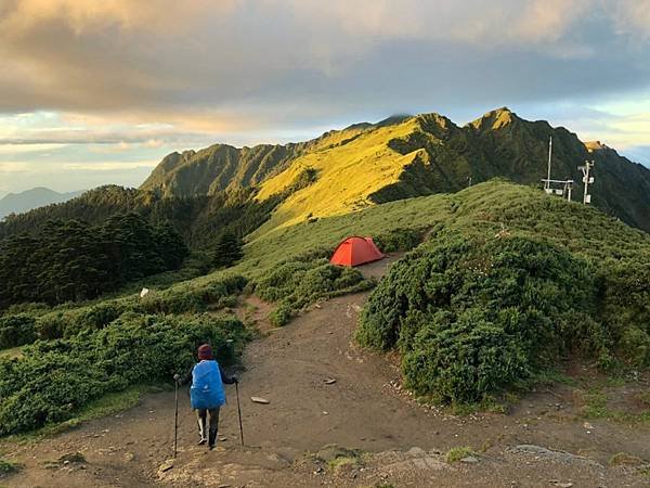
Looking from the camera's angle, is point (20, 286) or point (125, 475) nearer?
point (125, 475)

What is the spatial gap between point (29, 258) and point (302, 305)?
39.2 meters

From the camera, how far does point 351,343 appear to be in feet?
53.4

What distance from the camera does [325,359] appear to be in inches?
604

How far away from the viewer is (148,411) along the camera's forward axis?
1149 centimetres

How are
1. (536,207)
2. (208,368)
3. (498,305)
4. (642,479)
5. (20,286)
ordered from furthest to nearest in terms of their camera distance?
(20,286), (536,207), (498,305), (208,368), (642,479)

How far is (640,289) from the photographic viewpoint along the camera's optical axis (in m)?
14.5

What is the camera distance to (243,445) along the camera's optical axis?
9.66 m

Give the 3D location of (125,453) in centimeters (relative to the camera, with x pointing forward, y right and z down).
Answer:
(938, -358, 375)

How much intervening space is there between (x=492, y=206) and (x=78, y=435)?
1074 inches

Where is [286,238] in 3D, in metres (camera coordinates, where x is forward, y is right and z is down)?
(51.75, -3.80, -0.59)

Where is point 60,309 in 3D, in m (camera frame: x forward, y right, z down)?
(38.41, -19.43, 4.81)

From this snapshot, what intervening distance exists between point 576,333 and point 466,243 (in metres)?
4.09

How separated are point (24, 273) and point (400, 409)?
48.0 m

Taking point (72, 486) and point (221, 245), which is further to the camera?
point (221, 245)

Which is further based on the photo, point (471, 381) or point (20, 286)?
point (20, 286)

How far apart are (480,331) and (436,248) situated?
4.43m

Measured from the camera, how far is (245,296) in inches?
1016

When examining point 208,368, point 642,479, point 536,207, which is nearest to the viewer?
point 642,479

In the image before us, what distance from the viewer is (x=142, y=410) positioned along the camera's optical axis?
455 inches

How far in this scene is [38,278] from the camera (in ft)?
156

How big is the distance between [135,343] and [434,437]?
319 inches

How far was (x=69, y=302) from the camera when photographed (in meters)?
43.5
